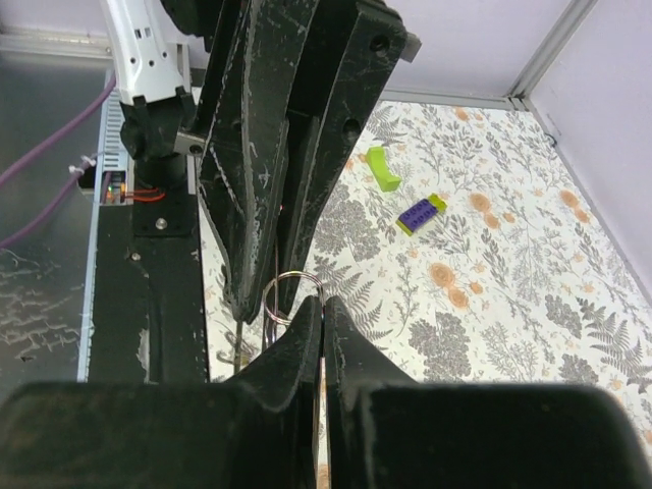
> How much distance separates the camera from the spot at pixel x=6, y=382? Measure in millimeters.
approx. 433 mm
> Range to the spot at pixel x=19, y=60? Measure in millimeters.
approx. 673 mm
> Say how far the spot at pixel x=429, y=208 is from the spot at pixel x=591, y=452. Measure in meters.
approx. 0.68 m
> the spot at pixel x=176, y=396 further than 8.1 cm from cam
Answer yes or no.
no
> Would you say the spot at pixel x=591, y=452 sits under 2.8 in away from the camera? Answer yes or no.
yes
